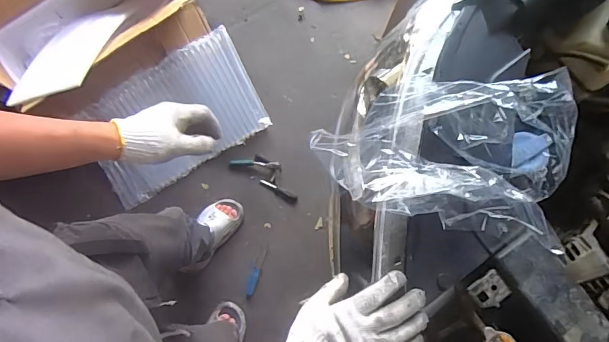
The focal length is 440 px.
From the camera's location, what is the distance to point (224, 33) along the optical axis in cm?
158.4

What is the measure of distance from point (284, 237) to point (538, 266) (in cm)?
108.8

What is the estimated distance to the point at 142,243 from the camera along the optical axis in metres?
0.845

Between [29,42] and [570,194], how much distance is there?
72.98 inches

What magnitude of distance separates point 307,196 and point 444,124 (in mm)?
1024

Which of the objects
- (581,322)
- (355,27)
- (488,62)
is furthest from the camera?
(355,27)

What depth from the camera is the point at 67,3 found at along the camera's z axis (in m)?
1.669

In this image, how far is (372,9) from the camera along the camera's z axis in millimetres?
1816

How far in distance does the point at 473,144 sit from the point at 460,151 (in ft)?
0.069

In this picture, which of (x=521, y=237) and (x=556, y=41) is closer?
(x=521, y=237)

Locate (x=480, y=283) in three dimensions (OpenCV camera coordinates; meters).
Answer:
(0.236, 0.151, 0.586)

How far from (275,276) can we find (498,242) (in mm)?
1090

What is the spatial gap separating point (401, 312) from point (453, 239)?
0.409 feet

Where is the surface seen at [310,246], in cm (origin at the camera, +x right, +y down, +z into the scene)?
(2.1, 27.0, 157.1)

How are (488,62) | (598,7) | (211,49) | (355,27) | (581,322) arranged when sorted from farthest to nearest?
(355,27), (211,49), (598,7), (488,62), (581,322)

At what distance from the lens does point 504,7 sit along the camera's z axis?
0.630 metres

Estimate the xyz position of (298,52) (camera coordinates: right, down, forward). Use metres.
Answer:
(-0.027, -0.499, 1.832)

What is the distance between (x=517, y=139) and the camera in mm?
629

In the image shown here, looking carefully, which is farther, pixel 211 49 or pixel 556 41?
pixel 211 49

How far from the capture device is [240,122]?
1.625m

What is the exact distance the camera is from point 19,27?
1.631 metres

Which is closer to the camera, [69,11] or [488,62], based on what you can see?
[488,62]

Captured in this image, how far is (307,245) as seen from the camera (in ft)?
5.163
